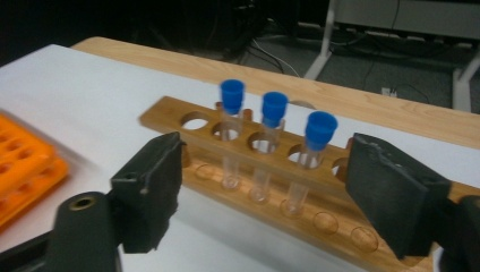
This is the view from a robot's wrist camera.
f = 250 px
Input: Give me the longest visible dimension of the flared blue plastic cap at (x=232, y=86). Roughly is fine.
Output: 2 cm
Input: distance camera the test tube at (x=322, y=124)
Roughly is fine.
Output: 13 cm
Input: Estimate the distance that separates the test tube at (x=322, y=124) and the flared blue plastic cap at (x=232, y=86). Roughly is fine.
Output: 6 cm
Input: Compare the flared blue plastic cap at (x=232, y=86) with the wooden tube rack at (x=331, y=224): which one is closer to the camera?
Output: the flared blue plastic cap
